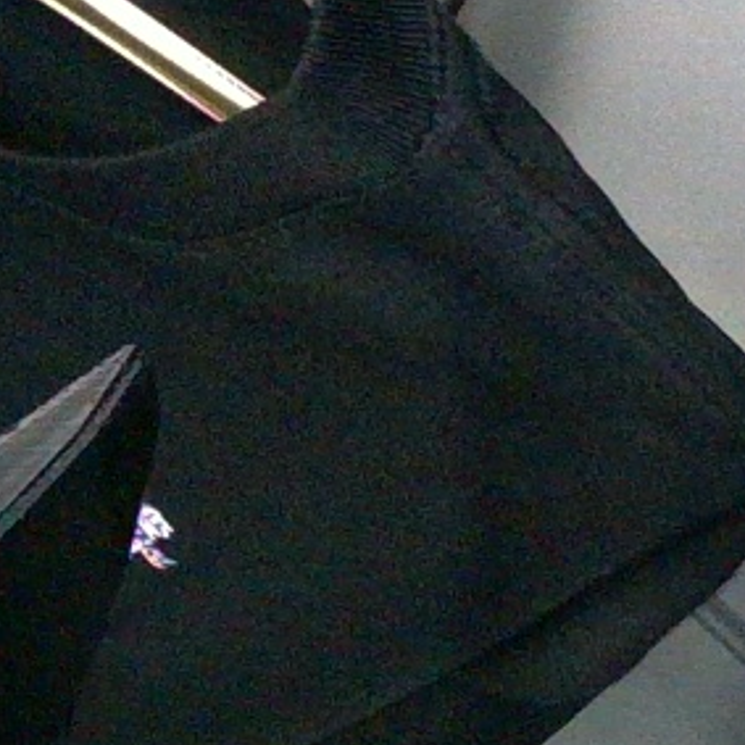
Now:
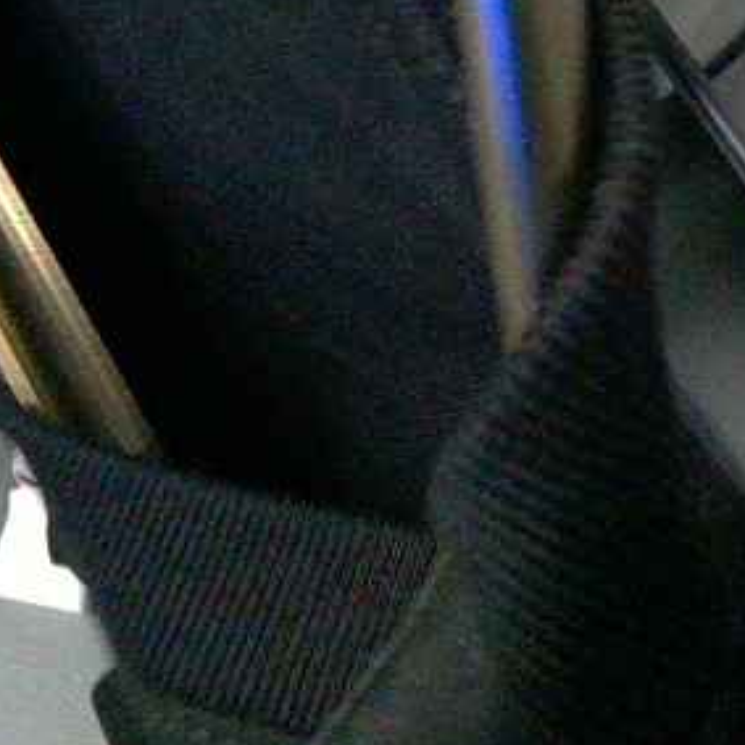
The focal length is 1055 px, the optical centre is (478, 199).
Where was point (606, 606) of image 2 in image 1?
on the gripper
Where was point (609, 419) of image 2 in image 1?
on the gripper
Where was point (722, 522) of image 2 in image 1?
on the gripper
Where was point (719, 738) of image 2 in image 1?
on the gripper
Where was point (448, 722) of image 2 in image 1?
on the gripper
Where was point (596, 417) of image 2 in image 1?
on the gripper
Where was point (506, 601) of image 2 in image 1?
on the gripper
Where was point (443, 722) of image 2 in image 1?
on the gripper
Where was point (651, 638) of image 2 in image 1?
on the gripper
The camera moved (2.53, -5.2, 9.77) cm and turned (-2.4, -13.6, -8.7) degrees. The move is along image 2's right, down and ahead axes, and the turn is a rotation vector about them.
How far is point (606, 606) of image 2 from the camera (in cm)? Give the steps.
Match in image 1: it moves with the camera, so can't triangulate
Depth ≈ 6.3 cm
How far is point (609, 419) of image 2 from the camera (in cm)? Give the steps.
Match in image 1: it moves with the camera, so can't triangulate
Depth ≈ 6.5 cm
